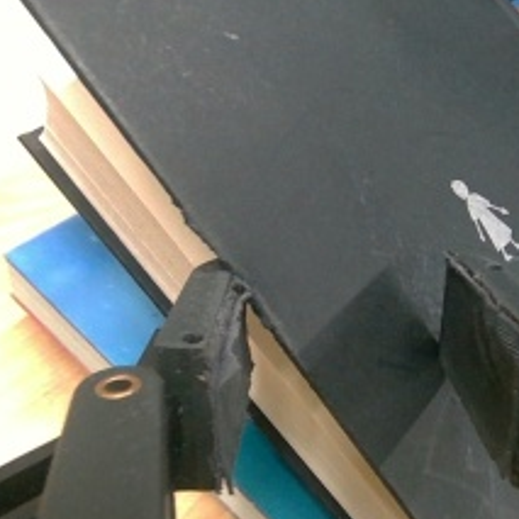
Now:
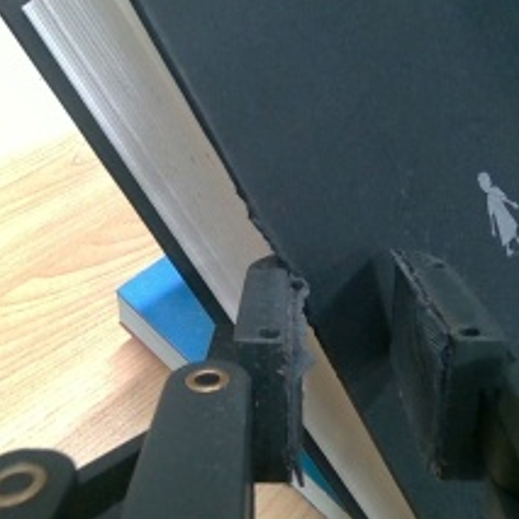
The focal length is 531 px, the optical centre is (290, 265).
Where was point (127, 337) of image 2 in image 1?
[22, 314]
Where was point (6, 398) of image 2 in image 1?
out of view
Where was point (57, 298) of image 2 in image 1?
out of view
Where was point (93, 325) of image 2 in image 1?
out of view
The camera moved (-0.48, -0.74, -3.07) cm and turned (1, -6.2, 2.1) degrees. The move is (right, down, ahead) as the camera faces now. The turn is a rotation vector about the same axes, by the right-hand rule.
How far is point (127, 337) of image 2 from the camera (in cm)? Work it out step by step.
Match in image 1: (22, 314)
Lens distortion: small
Without the rotation = (22, 314) rotated by (-1, 6.2, -2.1) degrees = (92, 329)
Parallax in x = 92 − 127 = -35 px
Pixels from centre = 92 − 290 = -198 px
Depth = (focal length × move right − pixels from centre × move ahead) / parallax = (531 × (-0.48) − (-198) × (-3.07)) / (-35) = (-254.88 − 607.86) / (-35) = -862.74 / (-35) = 24.6 cm
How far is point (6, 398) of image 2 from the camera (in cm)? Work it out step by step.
Match in image 1: out of view, so can't triangulate
Estimated depth ≈ 21.6 cm
